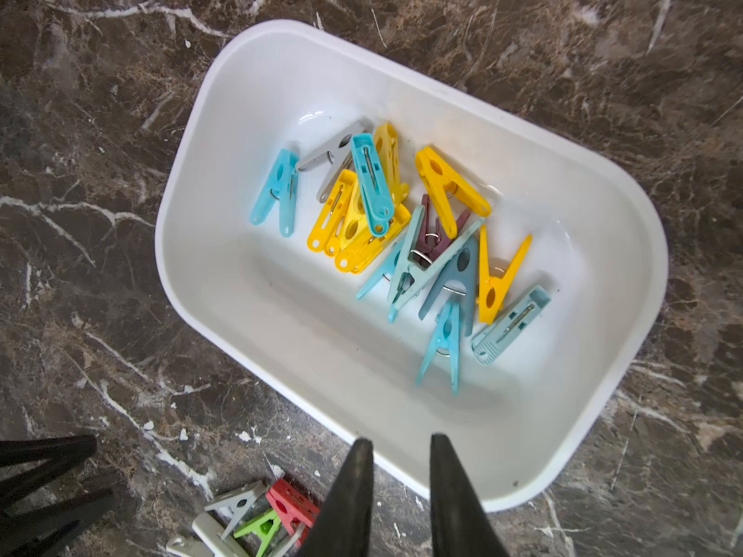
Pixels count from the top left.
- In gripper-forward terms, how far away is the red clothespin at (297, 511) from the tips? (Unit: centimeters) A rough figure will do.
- roughly 7 cm
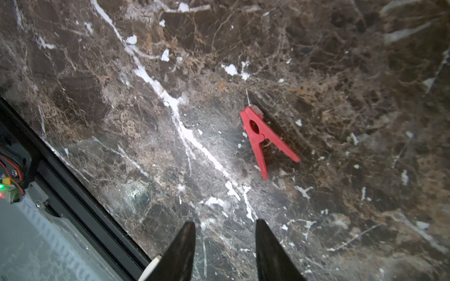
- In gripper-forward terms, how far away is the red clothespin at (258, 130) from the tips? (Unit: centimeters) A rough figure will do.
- roughly 5 cm
